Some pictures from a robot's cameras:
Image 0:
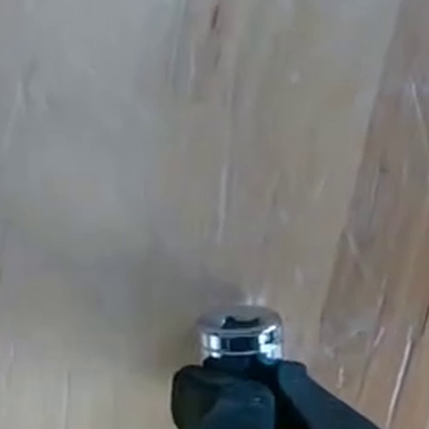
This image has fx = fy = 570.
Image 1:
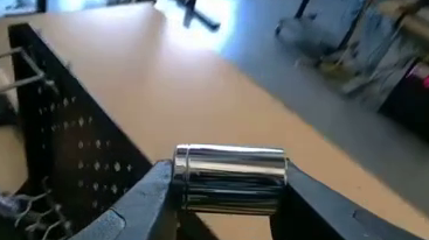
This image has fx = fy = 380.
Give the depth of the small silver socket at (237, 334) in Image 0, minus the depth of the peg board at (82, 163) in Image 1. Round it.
-0.20 m

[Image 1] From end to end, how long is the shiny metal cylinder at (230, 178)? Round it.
0.03 m

